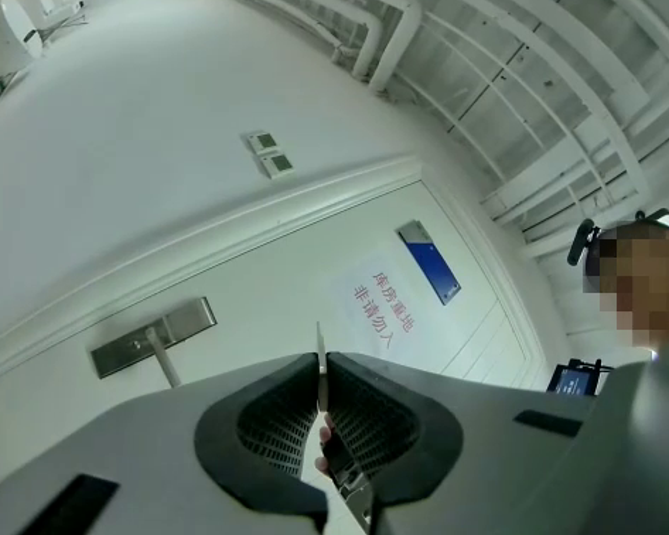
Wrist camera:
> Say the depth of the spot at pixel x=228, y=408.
The depth is 5.6 centimetres.
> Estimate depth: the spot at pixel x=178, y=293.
Estimated at 43.3 centimetres.
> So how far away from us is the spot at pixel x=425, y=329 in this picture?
The spot at pixel x=425, y=329 sits about 61.1 centimetres away.
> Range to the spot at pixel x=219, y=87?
About 66.0 centimetres from the camera.
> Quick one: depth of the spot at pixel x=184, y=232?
I'd say 45.9 centimetres.
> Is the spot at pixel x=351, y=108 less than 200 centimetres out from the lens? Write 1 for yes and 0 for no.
1
